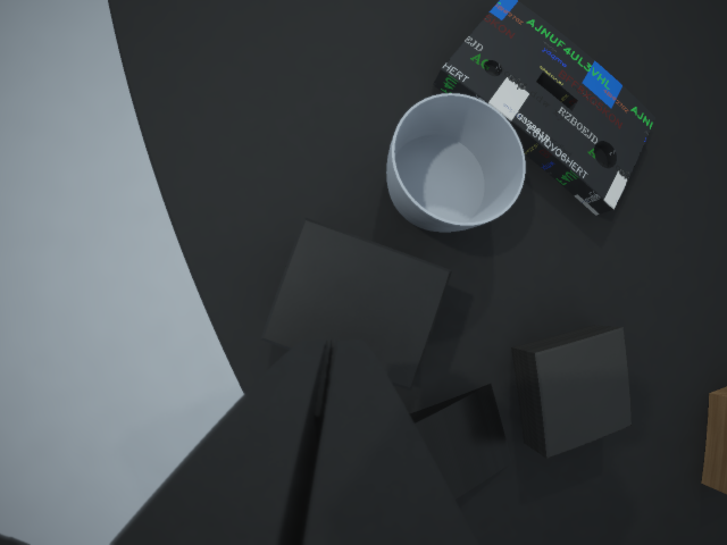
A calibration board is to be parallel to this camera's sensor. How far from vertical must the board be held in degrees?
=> About 84 deg.
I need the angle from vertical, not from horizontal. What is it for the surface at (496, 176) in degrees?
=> About 7 deg.
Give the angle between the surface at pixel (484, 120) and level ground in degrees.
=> About 87 deg.
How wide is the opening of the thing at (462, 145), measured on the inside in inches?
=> About 2.2 inches.
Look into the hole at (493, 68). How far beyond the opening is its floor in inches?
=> About 0.2 inches.
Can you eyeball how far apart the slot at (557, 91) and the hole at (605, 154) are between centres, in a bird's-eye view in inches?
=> About 1.7 inches.
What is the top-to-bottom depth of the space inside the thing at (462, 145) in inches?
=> About 1.5 inches.
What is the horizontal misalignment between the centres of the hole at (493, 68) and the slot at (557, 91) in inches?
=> About 1.5 inches.
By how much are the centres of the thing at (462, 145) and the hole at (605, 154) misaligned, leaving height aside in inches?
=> About 3.7 inches.
